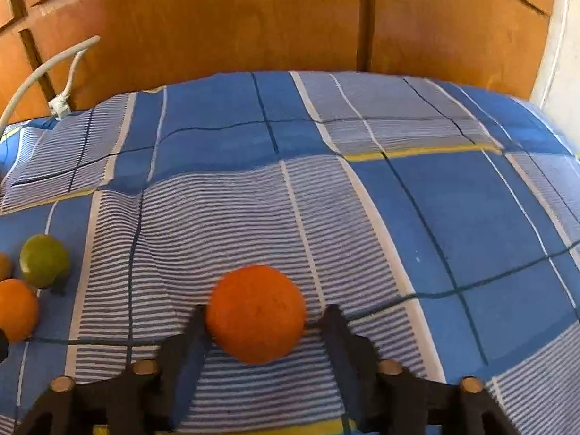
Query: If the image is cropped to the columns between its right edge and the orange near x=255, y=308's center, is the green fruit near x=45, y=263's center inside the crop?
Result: no
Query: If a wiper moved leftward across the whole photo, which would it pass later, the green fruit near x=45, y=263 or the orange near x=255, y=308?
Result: the green fruit
